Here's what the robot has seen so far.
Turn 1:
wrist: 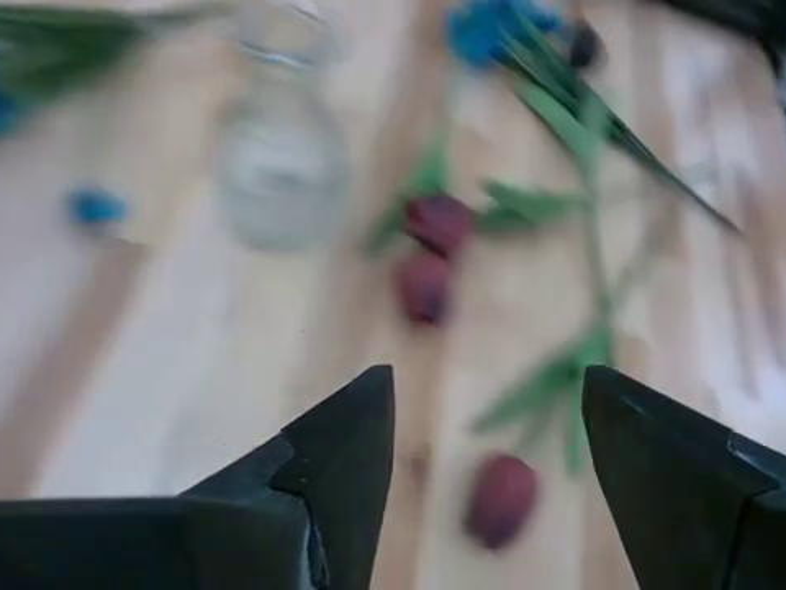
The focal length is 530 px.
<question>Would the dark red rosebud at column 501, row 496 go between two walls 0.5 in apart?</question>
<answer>no</answer>
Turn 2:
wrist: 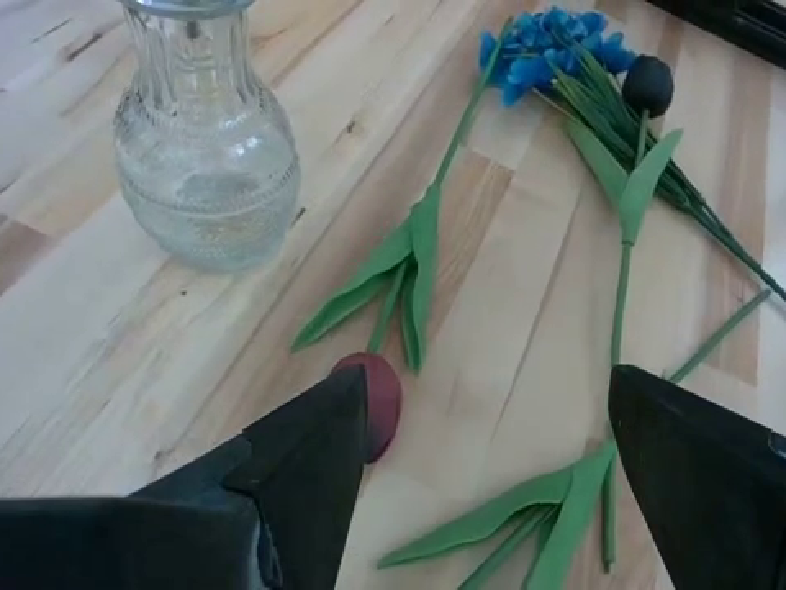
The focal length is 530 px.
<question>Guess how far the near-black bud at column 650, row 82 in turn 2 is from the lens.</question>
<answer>Somewhere near 14 in.</answer>
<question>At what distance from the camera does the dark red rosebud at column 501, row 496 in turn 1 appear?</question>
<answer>Maybe 10 in.</answer>
